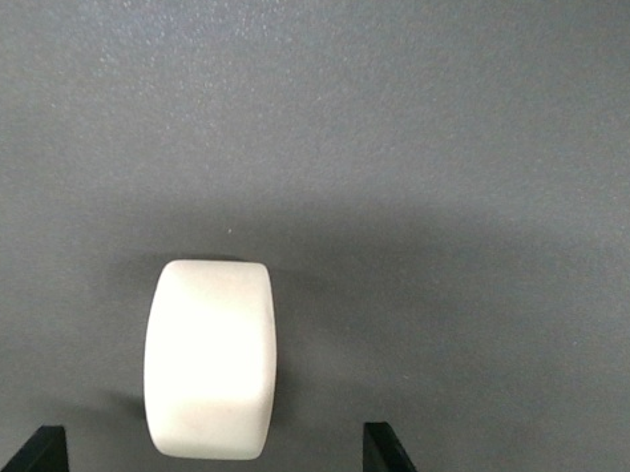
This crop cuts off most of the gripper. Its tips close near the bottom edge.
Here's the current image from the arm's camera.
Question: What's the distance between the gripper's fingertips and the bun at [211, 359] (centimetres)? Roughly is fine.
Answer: 5 cm

